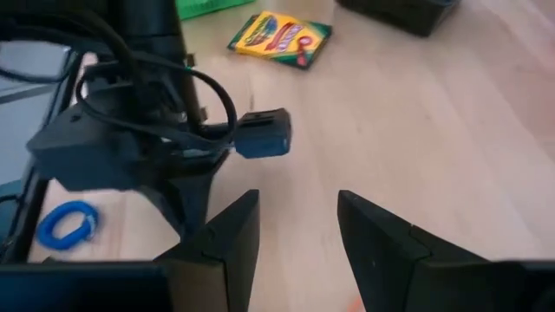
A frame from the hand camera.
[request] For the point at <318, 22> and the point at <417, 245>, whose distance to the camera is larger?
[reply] The point at <318, 22>
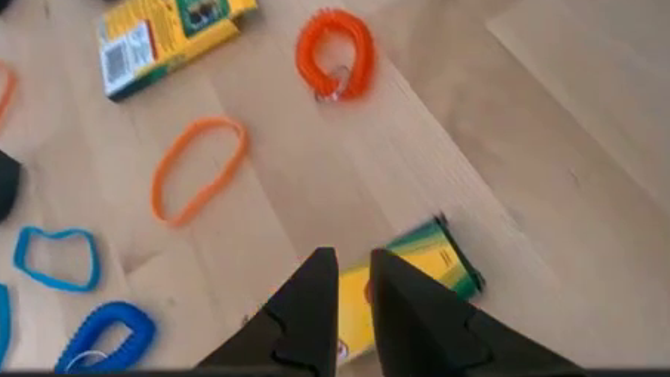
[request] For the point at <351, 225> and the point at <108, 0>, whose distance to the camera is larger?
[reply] The point at <108, 0>
